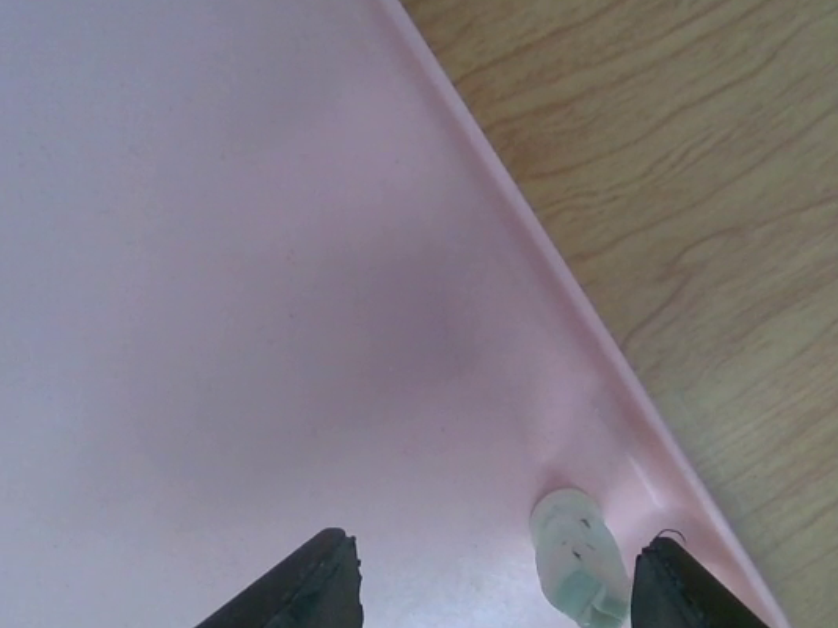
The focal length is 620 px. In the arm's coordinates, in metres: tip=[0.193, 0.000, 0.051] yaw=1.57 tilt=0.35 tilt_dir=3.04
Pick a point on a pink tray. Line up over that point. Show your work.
Pink tray: at (287, 313)
Spot straight below the gripper: (497, 485)
Offset right in the image ≈ -0.045 m
Offset up in the image ≈ 0.037 m
Image right, in the arm's axes = (cos(yaw), sin(yaw)) = (cos(1.57), sin(1.57)) = (0.001, 1.000)
Image up, in the arm's axes = (-sin(yaw), cos(yaw)) = (-1.000, 0.001)
Move = offset right × image right + offset up × image up = -0.045 × (0.001, 1.000) + 0.037 × (-1.000, 0.001) = (-0.037, -0.045) m
Goal = tip + move = (0.193, 0.000) + (-0.037, -0.045) = (0.156, -0.045) m
Length of the move = √((-0.037)² + (-0.045)²) = 0.058 m
Lined up already (within 0.02 m)? 0.058 ≥ 0.02, so no
